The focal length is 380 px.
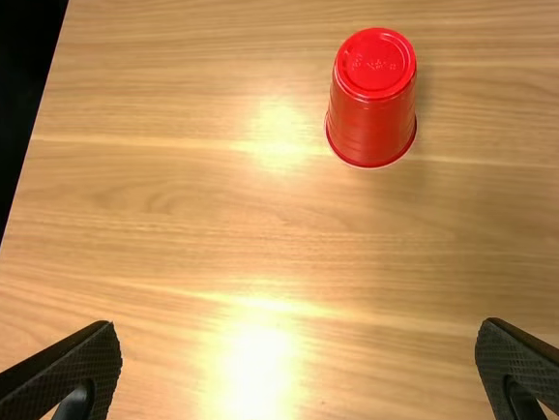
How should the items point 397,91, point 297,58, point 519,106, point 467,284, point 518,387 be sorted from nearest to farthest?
point 518,387 → point 397,91 → point 467,284 → point 519,106 → point 297,58

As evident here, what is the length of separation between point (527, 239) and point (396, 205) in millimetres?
124

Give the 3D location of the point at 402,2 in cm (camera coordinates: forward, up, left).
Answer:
(41.7, 23.1, -13.8)

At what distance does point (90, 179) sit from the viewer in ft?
1.458

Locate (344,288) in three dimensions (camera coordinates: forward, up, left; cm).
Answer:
(36.4, -7.7, -6.3)

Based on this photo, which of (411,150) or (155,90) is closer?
(411,150)

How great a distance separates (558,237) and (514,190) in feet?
0.189

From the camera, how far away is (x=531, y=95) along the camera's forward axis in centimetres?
36.9

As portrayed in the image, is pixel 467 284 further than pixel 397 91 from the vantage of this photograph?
Yes

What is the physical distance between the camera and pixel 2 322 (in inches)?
16.79

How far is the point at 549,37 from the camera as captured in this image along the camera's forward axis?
1.238 feet

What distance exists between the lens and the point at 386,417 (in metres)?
0.332

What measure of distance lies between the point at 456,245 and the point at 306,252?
0.144 m

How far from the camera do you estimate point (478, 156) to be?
36.6 cm

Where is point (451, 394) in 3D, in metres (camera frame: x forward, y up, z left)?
(0.326, -0.165, -0.153)

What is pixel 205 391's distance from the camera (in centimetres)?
36.8

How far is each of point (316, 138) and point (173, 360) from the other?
0.888 feet

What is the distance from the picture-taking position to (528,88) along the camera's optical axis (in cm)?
37.1

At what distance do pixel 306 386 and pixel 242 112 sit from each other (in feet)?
0.958

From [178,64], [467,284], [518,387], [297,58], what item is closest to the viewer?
[518,387]

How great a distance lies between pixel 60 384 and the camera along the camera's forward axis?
65mm

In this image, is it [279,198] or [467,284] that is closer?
[467,284]

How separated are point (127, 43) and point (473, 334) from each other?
0.505m
